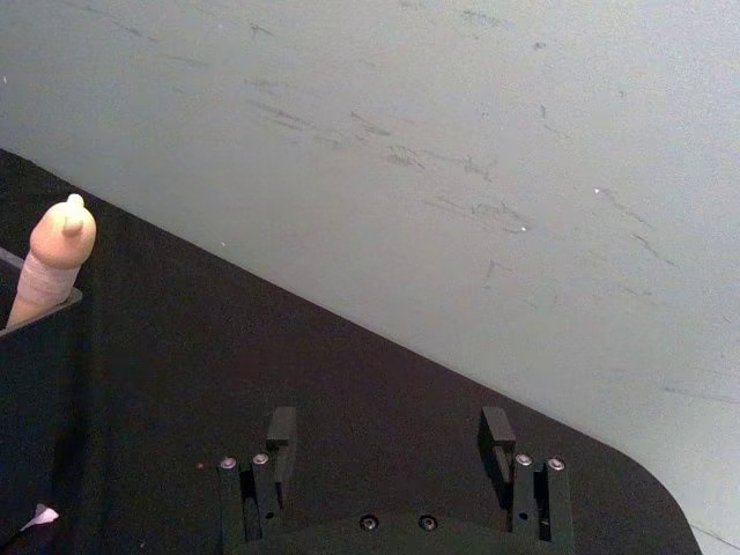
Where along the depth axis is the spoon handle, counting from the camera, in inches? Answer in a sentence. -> From the viewpoint of this photo, the spoon handle is 5.6 in away.
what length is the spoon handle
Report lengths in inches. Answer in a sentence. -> The actual length of the spoon handle is close to 1.9 in.
